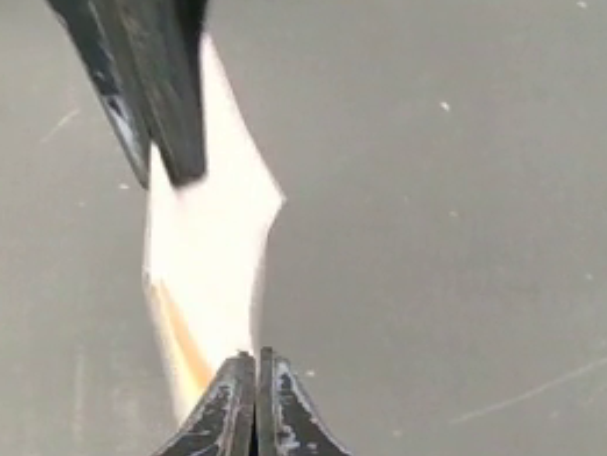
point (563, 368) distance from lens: 19.2 inches.
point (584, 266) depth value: 19.8 inches.
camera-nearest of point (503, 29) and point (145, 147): Point (145, 147).
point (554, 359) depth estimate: 19.2 inches.
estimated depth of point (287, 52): 20.6 inches.
